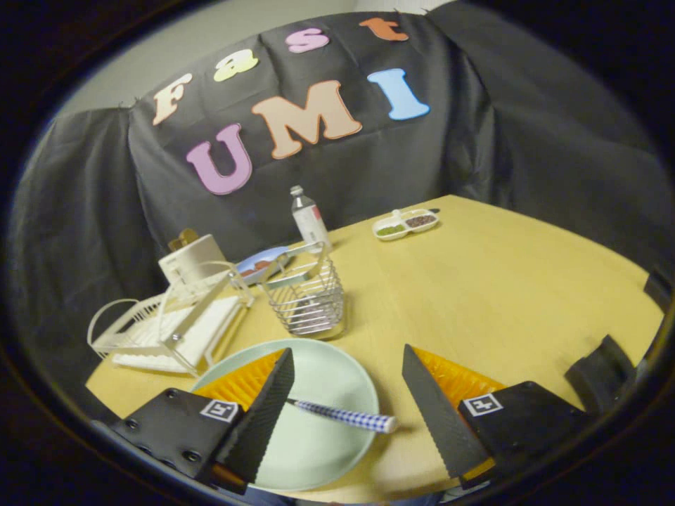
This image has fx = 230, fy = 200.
**Question:** How far does the spot at pixel x=393, y=137 lie from the point of view of this shot?
**Answer:** 721 mm

**Question:** If I'm looking through this camera, how far away is the spot at pixel x=434, y=228?
**Answer:** 489 mm

**Question:** Please determine how far apart the spot at pixel x=434, y=228 and the spot at pixel x=518, y=247 are.
**Answer:** 226 mm

**Question:** What's the z-distance of the spot at pixel x=518, y=135 from the camera?
**Answer:** 529 mm

